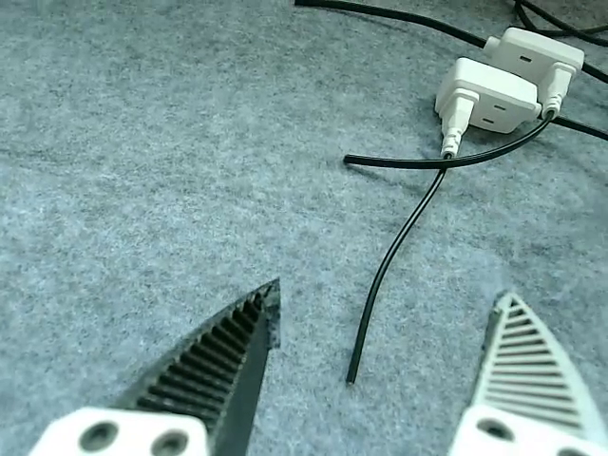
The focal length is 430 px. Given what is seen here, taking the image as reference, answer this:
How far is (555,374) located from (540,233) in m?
0.156

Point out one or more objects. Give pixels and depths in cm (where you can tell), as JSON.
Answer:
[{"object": "loose black cable", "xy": [395, 246]}, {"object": "table", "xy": [143, 143], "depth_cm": 21.6}]

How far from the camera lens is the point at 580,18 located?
0.336 meters

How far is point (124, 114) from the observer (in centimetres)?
22.4

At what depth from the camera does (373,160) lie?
0.223 metres

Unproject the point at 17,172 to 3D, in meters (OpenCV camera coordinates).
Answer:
(-0.132, -0.026, 0.198)

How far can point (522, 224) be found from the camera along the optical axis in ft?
0.739

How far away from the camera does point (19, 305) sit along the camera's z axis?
17.0 cm

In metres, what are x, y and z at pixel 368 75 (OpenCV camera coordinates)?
(0.039, -0.094, 0.266)

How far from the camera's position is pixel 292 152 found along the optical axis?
227 millimetres

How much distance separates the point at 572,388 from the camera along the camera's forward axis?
84mm

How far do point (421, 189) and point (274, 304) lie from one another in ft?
0.440

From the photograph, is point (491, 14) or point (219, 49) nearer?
point (219, 49)

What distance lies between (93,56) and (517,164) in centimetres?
24.7

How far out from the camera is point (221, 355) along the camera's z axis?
98 mm

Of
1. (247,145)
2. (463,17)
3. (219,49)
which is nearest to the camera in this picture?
(247,145)

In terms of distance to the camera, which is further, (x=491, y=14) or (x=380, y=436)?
(x=491, y=14)

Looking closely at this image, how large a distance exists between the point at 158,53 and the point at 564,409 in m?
0.254
